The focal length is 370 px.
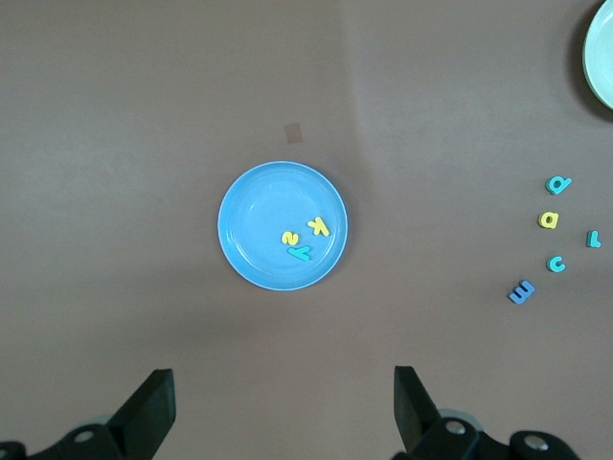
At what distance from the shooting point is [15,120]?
0.577 meters

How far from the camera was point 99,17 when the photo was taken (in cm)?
55.7

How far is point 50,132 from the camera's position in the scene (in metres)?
0.578

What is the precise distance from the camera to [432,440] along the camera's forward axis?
0.100m

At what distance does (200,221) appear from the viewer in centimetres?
58.9

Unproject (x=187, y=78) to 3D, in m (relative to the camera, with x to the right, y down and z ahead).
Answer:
(-0.187, -0.239, 0.564)

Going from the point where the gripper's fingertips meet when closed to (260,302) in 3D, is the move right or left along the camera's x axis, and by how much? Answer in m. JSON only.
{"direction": "left", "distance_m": 0.070}

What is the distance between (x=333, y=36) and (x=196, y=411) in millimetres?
643

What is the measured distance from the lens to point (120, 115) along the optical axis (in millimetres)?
573

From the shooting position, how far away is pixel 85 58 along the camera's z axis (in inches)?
22.21

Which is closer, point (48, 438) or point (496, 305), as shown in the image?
point (496, 305)

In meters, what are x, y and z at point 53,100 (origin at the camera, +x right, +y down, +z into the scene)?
(-0.399, -0.209, 0.572)

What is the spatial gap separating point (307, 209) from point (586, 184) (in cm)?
43.3

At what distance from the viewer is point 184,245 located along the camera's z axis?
1.948 ft

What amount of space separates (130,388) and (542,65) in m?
0.834

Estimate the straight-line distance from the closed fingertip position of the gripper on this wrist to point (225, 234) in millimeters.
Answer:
428

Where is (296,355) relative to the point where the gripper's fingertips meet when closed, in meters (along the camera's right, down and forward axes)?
(-0.011, 0.137, 0.446)

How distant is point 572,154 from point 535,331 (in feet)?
0.930

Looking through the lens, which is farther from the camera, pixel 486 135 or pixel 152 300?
pixel 152 300

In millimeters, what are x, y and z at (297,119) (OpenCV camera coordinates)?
(-19, -176, 568)

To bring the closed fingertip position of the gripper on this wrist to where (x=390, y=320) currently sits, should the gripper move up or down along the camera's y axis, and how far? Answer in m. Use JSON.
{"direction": "down", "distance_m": 0.078}

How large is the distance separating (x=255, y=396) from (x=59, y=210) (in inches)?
17.31

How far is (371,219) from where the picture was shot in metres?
0.583

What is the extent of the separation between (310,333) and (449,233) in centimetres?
27.3

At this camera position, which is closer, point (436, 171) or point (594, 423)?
point (436, 171)
